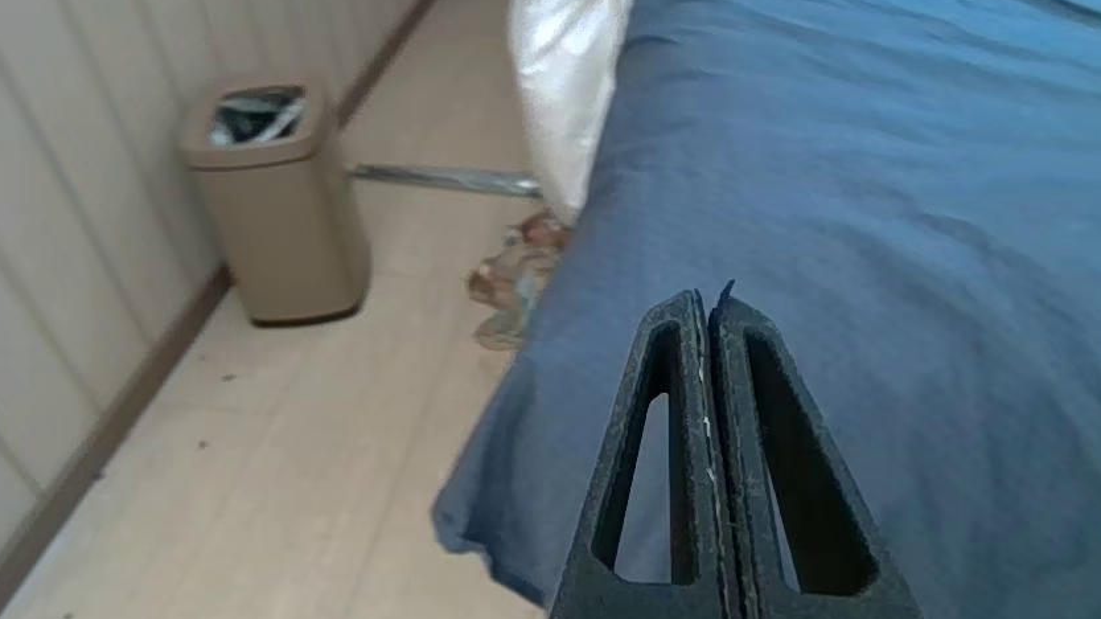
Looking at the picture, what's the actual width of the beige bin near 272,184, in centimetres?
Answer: 16.7 cm
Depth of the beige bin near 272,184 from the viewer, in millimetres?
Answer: 1028 mm
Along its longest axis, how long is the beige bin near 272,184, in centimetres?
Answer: 32.8 cm
